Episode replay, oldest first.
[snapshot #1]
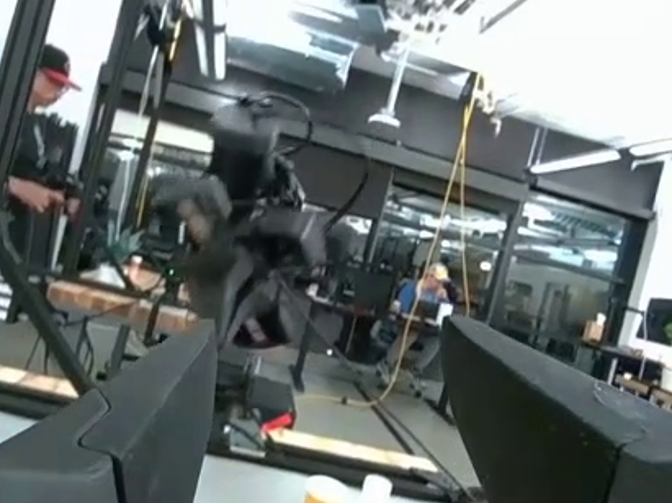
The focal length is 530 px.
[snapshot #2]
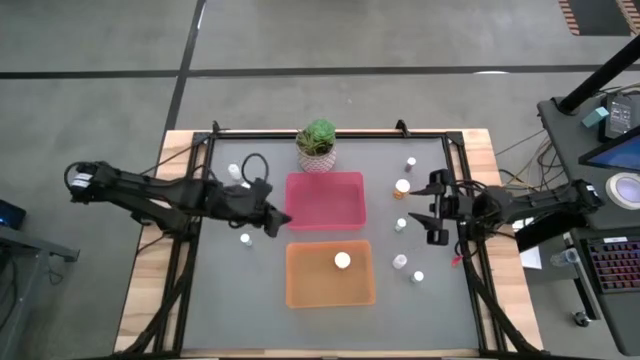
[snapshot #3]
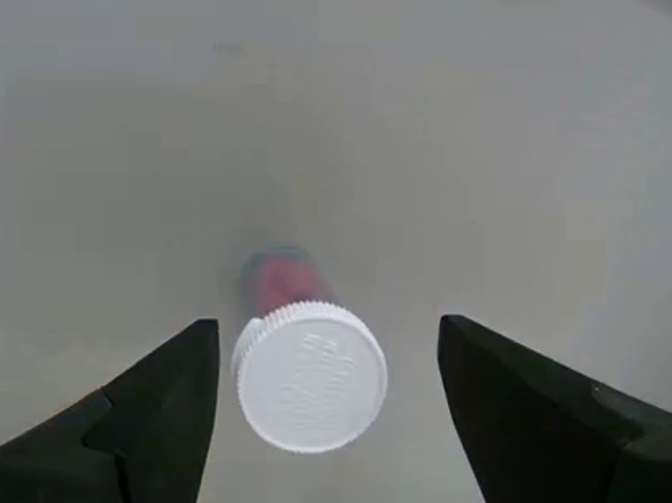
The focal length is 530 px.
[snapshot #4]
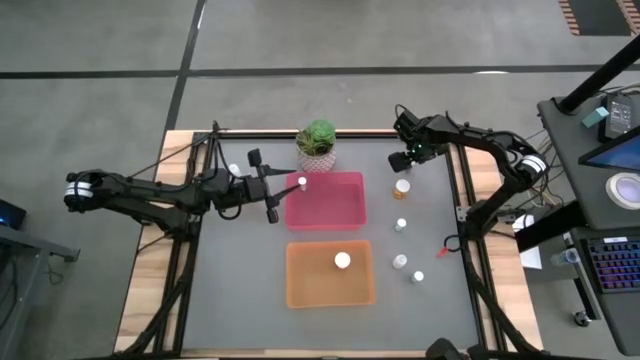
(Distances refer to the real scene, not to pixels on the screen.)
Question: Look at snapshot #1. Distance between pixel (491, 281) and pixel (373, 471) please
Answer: roughly 169.2 inches

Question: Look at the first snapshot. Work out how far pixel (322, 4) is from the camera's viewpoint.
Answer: roughly 138.0 inches

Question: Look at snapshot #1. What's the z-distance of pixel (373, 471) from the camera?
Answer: roughly 31.7 inches

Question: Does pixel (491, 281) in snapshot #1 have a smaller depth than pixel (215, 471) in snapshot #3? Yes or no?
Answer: no

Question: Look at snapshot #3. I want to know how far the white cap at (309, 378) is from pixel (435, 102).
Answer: roughly 3.6 inches

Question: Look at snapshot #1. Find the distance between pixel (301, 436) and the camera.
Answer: roughly 33.9 inches

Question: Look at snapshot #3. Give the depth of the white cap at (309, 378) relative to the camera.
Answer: roughly 3.7 inches

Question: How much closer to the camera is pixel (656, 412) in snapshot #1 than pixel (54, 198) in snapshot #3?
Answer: 2.7 inches

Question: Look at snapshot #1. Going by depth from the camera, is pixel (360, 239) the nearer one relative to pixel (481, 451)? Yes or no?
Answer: no

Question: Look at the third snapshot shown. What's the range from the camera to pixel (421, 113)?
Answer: roughly 5.9 inches

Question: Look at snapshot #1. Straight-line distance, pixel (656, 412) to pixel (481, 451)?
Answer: roughly 1.2 inches

